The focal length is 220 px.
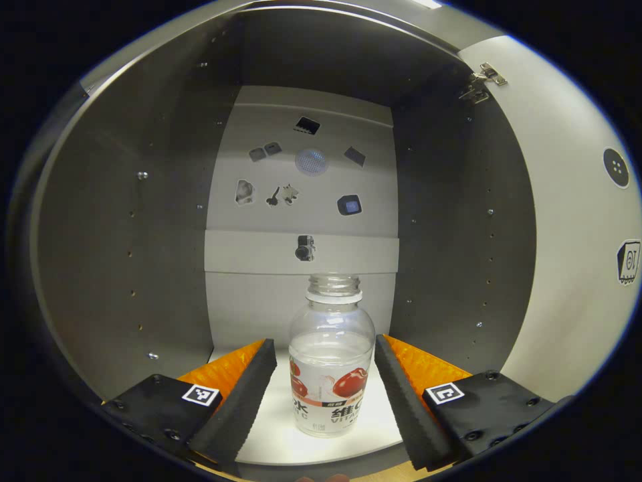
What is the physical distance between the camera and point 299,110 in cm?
39.3

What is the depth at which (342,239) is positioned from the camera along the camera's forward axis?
1.286 feet

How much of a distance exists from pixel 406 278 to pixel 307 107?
1.531 feet

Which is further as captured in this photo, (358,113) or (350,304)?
(358,113)

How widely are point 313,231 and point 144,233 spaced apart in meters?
0.282

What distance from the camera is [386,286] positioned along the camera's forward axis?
410 millimetres

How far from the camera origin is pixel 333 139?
411 millimetres

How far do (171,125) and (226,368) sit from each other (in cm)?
23.9

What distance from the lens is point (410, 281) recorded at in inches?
14.59

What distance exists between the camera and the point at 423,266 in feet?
1.118

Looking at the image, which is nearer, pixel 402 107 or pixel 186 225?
pixel 186 225

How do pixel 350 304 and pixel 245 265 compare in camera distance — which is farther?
pixel 245 265

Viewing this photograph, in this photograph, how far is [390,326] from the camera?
40.7 cm

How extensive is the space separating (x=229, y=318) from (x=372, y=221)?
0.341m

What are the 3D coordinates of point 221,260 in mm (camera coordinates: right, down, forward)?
(-167, 37, 331)

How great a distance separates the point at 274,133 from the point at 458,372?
1.569 feet

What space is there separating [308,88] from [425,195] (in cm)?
38.8

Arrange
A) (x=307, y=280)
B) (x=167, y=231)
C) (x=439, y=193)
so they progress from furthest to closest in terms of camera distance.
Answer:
(x=307, y=280)
(x=439, y=193)
(x=167, y=231)

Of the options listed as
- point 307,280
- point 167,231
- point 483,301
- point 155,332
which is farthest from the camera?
point 307,280

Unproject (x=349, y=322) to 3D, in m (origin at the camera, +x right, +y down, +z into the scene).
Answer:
(0.019, 0.064, 0.137)

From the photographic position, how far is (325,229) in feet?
1.274

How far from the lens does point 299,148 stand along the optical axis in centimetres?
39.1

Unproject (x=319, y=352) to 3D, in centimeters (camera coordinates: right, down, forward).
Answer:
(-0.1, 8.6, 12.7)
